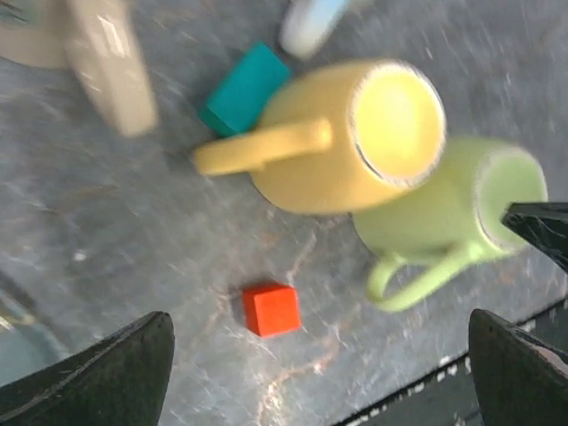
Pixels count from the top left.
remaining end effector advance to the tall cream mug at (x=46, y=17) (cm) = 11.7
lateral gap from the fingertips to the tall cream mug at (x=46, y=17) (cm; count right as positive) = -10.5
